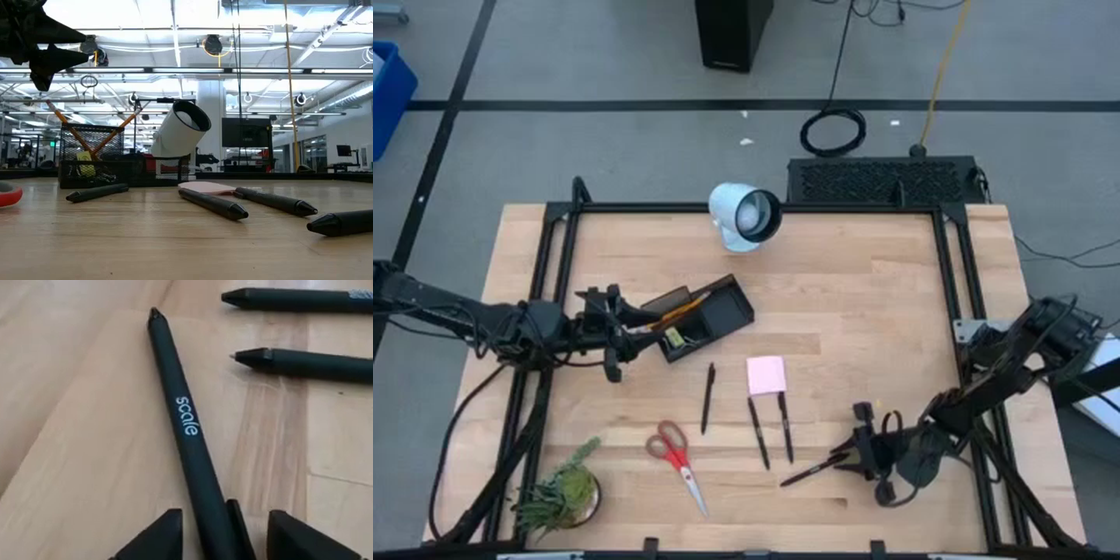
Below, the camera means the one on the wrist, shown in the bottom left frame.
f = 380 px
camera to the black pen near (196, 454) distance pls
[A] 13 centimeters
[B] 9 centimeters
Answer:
A
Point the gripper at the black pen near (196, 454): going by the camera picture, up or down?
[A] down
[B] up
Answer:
B
